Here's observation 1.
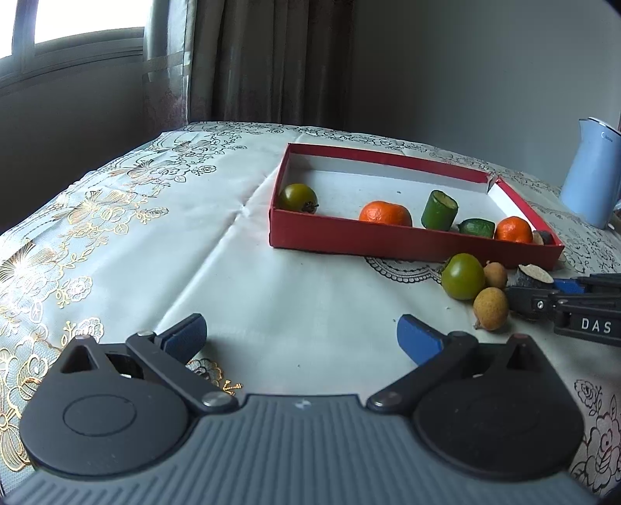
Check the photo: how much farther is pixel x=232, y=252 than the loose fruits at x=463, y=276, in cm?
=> 3.9 centimetres
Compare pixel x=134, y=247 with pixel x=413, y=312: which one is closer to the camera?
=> pixel x=413, y=312
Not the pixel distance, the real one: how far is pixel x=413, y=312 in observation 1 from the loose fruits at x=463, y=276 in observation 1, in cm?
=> 4.6 centimetres
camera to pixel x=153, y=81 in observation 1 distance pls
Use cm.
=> 60.3 centimetres
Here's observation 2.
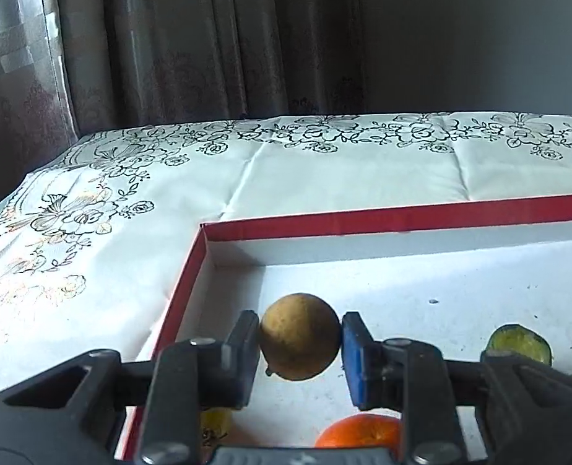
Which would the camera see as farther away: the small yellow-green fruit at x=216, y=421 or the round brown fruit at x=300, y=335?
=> the small yellow-green fruit
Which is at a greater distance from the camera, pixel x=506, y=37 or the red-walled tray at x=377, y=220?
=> pixel x=506, y=37
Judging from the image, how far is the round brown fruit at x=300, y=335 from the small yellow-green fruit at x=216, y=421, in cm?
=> 7.4 centimetres
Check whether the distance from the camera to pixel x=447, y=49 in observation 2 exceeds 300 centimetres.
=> no
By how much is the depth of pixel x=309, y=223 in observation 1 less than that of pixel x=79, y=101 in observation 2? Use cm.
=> 39.8 centimetres
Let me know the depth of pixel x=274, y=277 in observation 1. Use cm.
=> 20.2 centimetres
